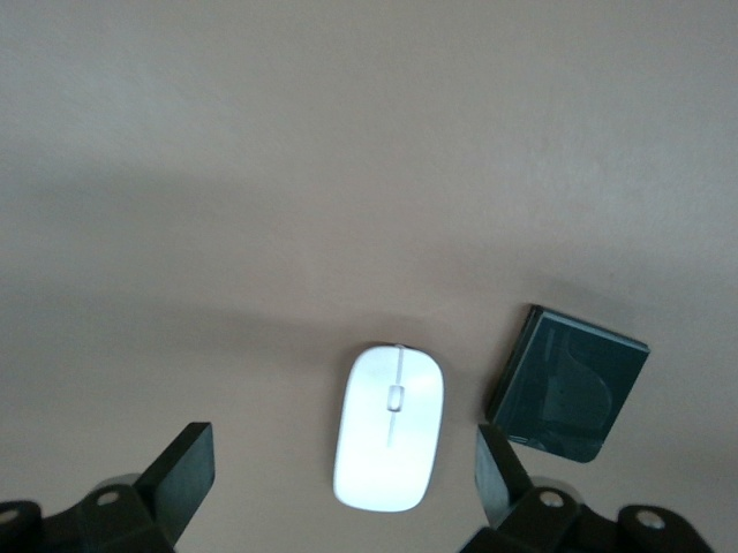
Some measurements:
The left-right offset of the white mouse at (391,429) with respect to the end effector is 2.1 cm to the right.
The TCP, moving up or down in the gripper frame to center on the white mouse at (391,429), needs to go 3.0 cm down.
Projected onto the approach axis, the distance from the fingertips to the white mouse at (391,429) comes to 8.7 cm.
